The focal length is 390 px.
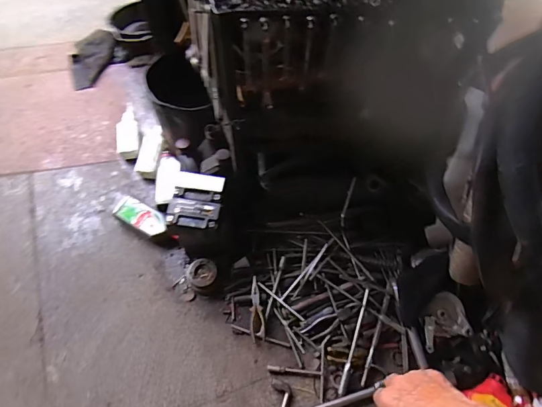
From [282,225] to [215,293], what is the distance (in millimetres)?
304

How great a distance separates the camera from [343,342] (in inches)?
45.35

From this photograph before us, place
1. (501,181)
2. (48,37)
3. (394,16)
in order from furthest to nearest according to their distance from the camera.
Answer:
(48,37) → (394,16) → (501,181)

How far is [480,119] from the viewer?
804mm

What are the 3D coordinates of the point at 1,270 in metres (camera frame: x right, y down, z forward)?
(-0.883, 0.218, 1.275)

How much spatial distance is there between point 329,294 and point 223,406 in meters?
0.44

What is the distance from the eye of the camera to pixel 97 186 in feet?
4.72

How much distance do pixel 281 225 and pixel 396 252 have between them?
0.38 m

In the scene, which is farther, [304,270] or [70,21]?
[70,21]

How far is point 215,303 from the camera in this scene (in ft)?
4.02

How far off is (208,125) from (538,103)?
848 mm

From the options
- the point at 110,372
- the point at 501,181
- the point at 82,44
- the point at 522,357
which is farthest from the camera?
the point at 82,44

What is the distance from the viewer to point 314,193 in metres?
1.23

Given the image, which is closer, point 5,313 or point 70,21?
point 5,313

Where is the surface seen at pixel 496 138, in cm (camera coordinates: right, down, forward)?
(43.6, -12.7, 75.6)

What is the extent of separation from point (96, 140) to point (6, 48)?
3.108 feet

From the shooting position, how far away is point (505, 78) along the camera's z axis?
0.75 metres

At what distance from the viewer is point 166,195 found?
1.34 meters

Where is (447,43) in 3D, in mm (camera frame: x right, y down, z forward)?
(378, -344, 838)

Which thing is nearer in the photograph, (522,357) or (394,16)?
(394,16)

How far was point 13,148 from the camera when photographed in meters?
1.56

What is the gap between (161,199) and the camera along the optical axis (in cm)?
133.6

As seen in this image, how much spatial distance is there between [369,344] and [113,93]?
144.2 centimetres
